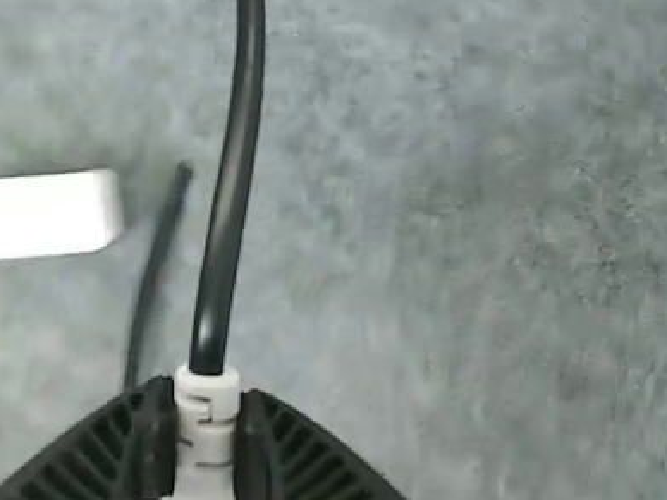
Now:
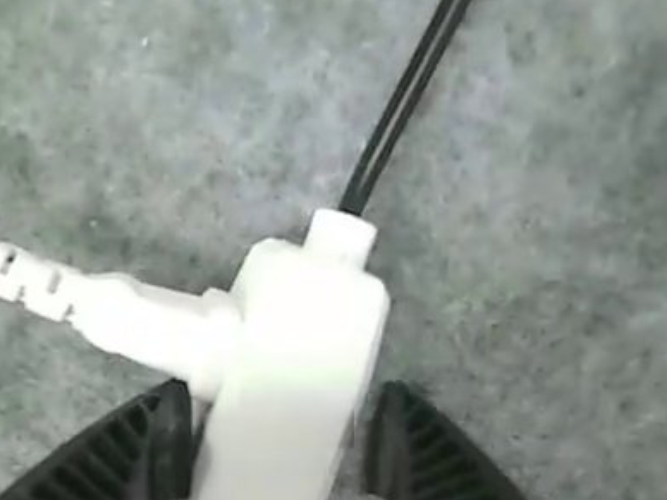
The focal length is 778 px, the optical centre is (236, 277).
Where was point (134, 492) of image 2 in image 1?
on the gripper
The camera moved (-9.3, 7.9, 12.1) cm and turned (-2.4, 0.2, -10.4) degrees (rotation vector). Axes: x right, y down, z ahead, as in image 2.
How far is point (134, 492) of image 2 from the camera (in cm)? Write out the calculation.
Match in image 1: it moves with the camera, so can't triangulate
Depth by eye: about 10.5 cm
